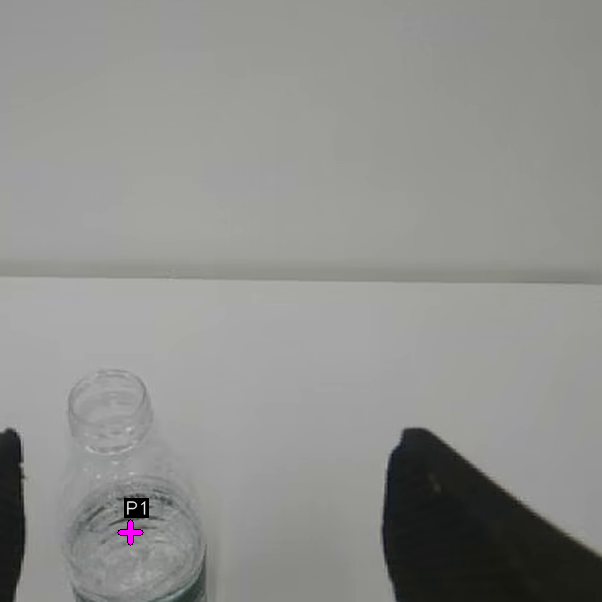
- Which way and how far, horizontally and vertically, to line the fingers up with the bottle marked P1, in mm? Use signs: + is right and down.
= -25, +131
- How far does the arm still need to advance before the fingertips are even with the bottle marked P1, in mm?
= 129
